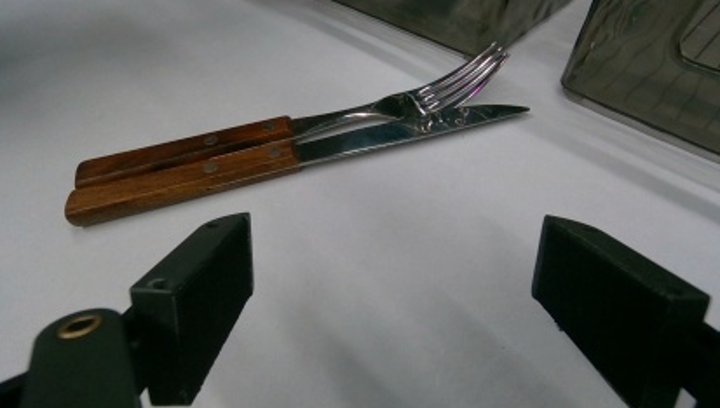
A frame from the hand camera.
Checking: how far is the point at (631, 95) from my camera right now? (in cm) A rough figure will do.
16 centimeters.

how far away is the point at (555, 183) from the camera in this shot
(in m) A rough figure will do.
0.15 meters.

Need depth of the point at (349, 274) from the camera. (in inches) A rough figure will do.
5 inches.

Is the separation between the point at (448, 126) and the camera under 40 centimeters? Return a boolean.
True

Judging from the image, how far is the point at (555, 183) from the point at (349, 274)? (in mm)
89 millimeters.

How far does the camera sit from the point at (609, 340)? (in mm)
73 millimeters.

